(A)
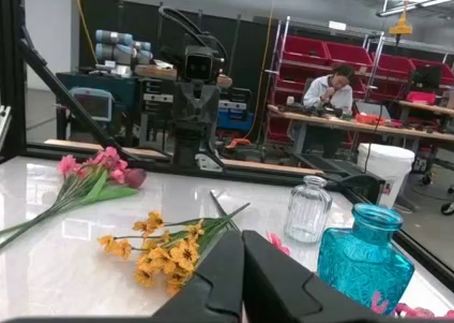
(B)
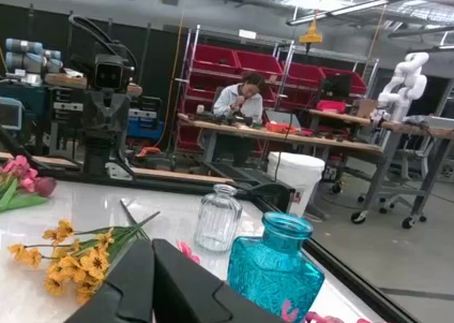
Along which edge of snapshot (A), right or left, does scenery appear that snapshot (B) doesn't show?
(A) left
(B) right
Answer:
A
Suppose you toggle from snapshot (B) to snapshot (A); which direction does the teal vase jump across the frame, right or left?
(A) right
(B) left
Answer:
A
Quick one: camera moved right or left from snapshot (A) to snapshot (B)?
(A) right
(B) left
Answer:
A
